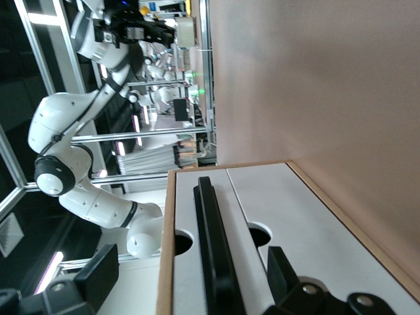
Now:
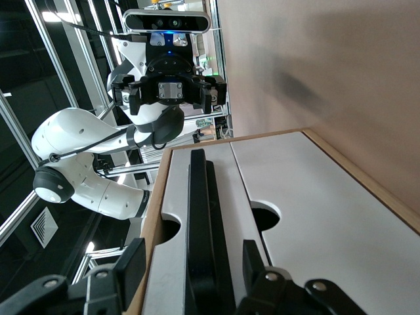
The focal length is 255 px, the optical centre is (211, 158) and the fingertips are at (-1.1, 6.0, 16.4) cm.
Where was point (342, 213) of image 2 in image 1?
[318, 235]
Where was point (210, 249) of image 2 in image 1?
[226, 259]
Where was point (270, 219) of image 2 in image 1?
[262, 238]
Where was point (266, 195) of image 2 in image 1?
[260, 217]
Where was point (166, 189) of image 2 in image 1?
[176, 208]
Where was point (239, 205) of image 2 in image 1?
[238, 225]
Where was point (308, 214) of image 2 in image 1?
[292, 235]
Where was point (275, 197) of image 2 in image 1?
[266, 220]
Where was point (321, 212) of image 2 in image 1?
[303, 233]
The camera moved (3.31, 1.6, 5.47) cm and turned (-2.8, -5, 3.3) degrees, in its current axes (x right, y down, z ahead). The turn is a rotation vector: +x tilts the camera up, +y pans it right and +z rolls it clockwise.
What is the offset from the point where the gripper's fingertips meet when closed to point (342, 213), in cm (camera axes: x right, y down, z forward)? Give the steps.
Same point in image 1: (318, 235)
Lens distortion: small
With the camera's turn undone = (318, 235) rotated by (2.8, 5, -3.3) degrees = (348, 217)
Parallax in x = 348 − 342 = 6 px, too small to triangulate
Depth ≈ 19.3 cm
Right of the camera = (x − centre x) × depth ÷ focal length = (342 − 211) × 19.3 ÷ 255 = 9.9 cm
Down from the camera = (y − centre y) × depth ÷ focal length = (213 − 158) × 19.3 ÷ 255 = 4.2 cm
From the fingertips = (right, down, depth) − fingertips = (9.9, 4.2, 19.3) − (-1.1, 6.0, 16.4) = (11.0, -1.8, 2.9) cm
Between the fingers? no
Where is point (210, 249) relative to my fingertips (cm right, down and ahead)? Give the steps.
Same point in image 1: (226, 259)
Lens distortion: small
With the camera's turn undone = (226, 259) rotated by (2.8, 5, -3.3) degrees = (253, 244)
Parallax in x = 253 − 210 = 43 px
Pixels from centre = 253 − 211 = 42 px
Depth = (focal length × move right − pixels from centre × move ahead) ÷ parallax = (255 × 3.31 − 42 × 5.47) ÷ 43 = (844.05 − 229.74) ÷ 43 = 614.31 ÷ 43 = 14.3 cm
Right of the camera = (x − centre x) × depth ÷ focal length = (210 − 211) × 14.3 ÷ 255 = -0.1 cm
Down from the camera = (y − centre y) × depth ÷ focal length = (249 − 158) × 14.3 ÷ 255 = 5.1 cm
From the fingertips = (right, down, depth) − fingertips = (-0.1, 5.1, 14.3) − (-1.1, 6.0, 16.4) = (1.0, -0.9, -2.1) cm
Between the fingers? maybe
